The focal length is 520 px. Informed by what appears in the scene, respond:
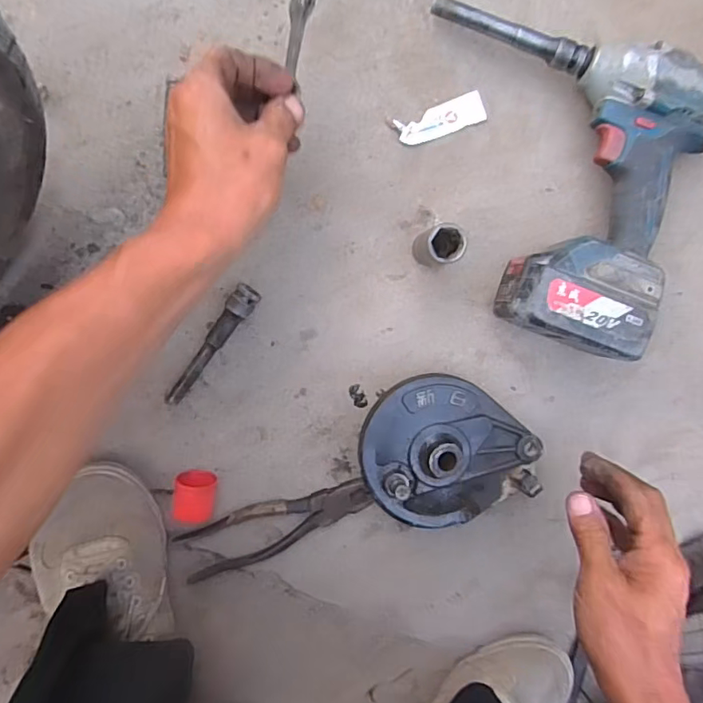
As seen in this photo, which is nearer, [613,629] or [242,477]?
[613,629]

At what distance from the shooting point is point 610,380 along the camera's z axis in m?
0.479

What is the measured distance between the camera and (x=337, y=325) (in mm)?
462

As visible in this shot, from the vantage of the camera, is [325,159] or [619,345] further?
[325,159]

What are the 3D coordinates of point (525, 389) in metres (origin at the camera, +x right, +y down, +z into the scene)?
(0.160, 0.034, 0.476)

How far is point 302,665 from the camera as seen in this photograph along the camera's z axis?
0.515 m

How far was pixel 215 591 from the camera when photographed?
0.492 m

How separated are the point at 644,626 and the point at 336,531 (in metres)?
0.258

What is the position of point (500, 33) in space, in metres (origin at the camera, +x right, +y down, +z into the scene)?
(0.119, -0.254, 0.407)

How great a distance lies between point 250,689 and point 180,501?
0.209 meters

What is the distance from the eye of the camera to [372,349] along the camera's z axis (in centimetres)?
46.6

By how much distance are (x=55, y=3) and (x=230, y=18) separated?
139 mm

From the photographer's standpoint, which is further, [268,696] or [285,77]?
[268,696]

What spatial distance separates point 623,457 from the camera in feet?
1.608

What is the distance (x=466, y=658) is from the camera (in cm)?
51.2

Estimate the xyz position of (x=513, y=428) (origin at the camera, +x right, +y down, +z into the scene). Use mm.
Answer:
(138, 65, 442)

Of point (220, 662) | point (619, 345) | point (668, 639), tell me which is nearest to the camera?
point (668, 639)

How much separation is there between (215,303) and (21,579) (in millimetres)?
319

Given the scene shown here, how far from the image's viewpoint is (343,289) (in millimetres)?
457

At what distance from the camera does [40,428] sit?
0.242m

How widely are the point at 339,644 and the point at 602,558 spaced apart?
0.282m

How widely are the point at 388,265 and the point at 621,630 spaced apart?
1.027 feet

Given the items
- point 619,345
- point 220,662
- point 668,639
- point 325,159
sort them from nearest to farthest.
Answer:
point 668,639
point 619,345
point 325,159
point 220,662
